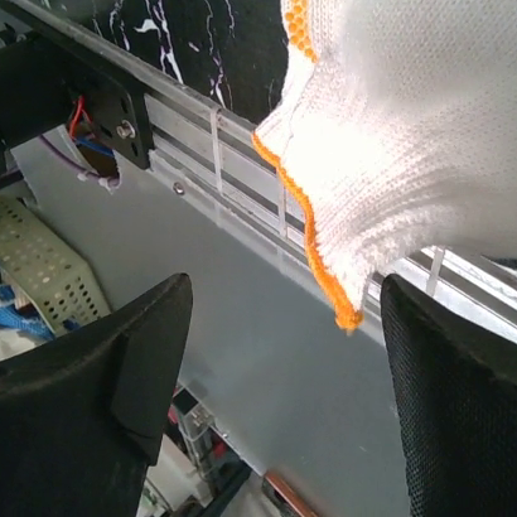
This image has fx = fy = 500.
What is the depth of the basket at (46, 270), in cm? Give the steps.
True size ≈ 8.6 cm
Opposite edges: (9, 282), (58, 237)
Size in the image = √((58 − 9)² + (282 − 237)²) = 67 px
Distance from the camera = focal length × true size ÷ size in the image = 500 × 8.6 ÷ 67 = 64.2 cm
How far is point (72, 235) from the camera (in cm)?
64.2
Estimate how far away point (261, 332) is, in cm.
37.8
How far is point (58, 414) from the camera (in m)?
0.065
